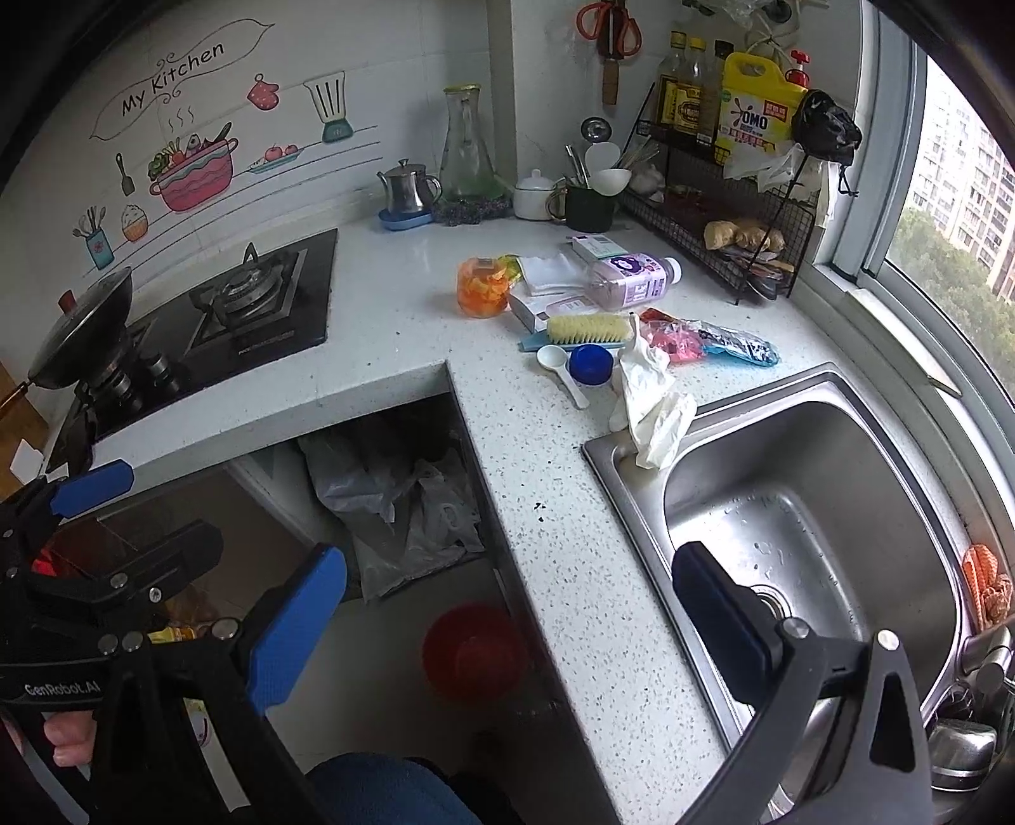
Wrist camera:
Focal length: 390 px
<question>Judging by the image, how wide do you think the jar at (484,282) is? A rough figure will do.</question>
<answer>61 mm</answer>
